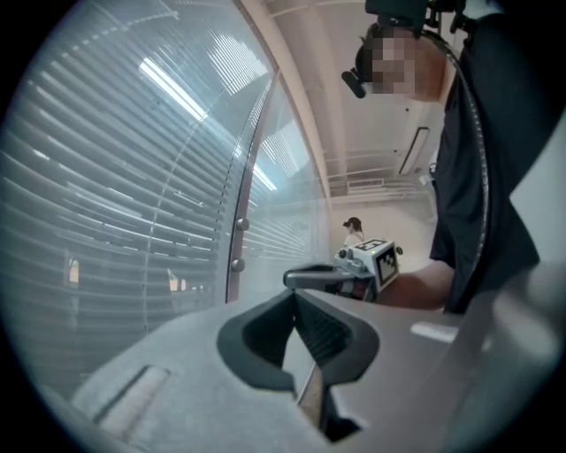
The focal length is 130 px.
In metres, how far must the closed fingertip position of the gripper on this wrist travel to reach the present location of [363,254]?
0.152

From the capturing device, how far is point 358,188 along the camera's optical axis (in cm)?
304.7

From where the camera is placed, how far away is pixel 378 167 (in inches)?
109.73

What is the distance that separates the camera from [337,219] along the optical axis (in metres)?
3.293

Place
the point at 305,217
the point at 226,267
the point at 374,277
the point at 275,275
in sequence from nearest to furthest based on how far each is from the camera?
the point at 374,277 → the point at 226,267 → the point at 275,275 → the point at 305,217

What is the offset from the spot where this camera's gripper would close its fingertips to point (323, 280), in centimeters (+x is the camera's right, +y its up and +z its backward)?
(4.7, -2.6, -6.9)

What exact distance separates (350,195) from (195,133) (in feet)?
11.495

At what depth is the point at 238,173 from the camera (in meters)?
0.392

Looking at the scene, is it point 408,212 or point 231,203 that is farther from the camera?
point 408,212

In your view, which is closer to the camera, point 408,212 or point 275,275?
point 275,275

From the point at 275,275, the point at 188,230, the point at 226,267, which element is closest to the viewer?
the point at 188,230

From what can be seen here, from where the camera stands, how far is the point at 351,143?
239.2 centimetres

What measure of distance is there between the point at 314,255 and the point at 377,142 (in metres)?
2.774

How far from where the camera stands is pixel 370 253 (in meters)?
0.182

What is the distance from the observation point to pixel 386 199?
111.27 inches

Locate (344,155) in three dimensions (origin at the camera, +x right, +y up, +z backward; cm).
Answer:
(135.9, 159.7, -269.8)

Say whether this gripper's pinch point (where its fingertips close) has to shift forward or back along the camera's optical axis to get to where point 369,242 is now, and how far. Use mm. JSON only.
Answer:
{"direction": "forward", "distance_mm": 119}

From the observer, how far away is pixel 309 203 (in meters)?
1.230

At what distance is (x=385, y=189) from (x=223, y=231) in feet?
11.986

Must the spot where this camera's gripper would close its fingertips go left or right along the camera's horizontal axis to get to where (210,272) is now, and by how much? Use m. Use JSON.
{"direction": "left", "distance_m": 0.185}

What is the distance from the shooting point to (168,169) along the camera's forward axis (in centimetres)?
20.4

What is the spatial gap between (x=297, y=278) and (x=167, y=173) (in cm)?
30.5

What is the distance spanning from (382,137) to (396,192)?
133.6cm

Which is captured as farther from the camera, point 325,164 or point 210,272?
point 325,164

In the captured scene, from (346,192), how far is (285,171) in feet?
10.410

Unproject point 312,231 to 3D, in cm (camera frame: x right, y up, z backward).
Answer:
(25.6, -5.7, -121.1)

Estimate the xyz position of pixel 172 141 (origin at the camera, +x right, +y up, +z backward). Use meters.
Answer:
(-0.235, 0.177, -0.203)
